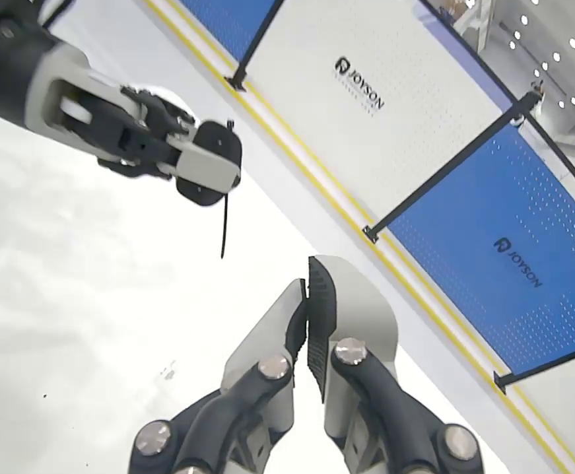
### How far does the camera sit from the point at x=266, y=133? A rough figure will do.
Approx. 223 centimeters.

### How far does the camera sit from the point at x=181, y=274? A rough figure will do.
Approx. 39 centimeters.

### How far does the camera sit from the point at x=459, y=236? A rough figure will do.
Approx. 196 centimeters.

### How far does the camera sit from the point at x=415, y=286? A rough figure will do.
Approx. 214 centimeters.

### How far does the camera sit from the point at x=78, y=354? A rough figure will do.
Approx. 27 centimeters.

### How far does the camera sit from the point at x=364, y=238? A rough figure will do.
Approx. 216 centimeters.

